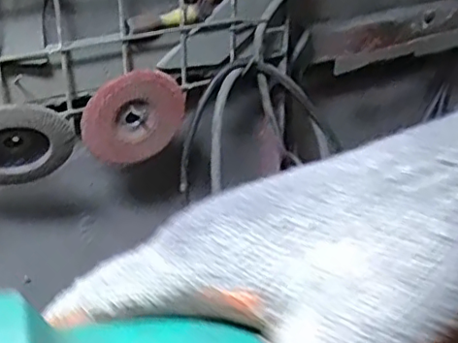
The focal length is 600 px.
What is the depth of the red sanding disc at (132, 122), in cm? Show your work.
Opposite edges: (81, 116), (184, 116)
Real span ~ 8.9 cm
Apparent span = 184 - 81 = 103 px
Distance from the camera = focal length * real span / apparent span = 600 * 8.9 / 103 = 51.8 cm
